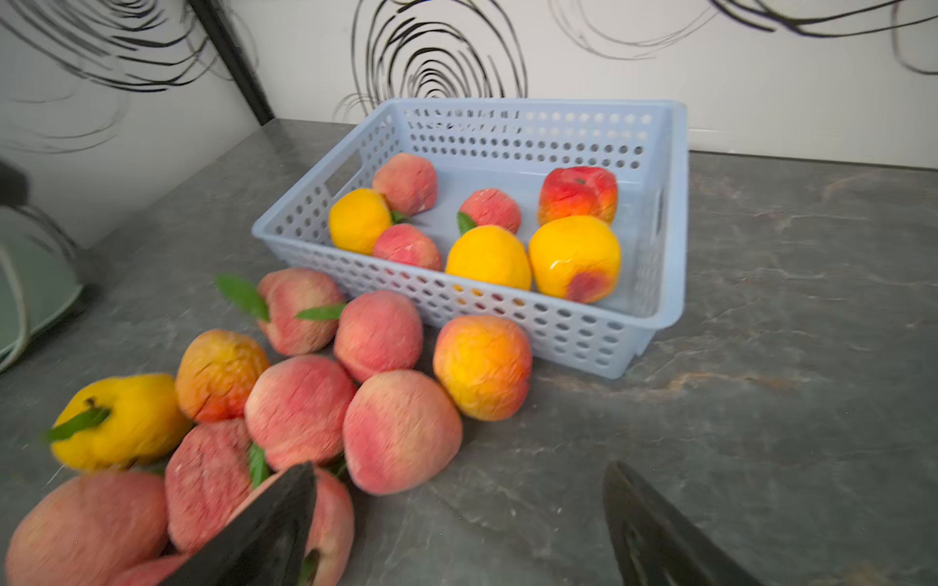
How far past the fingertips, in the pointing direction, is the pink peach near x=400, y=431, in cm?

6.7

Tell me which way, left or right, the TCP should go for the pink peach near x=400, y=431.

left

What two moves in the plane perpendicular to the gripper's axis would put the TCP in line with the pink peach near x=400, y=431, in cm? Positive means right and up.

-3.3, -5.8

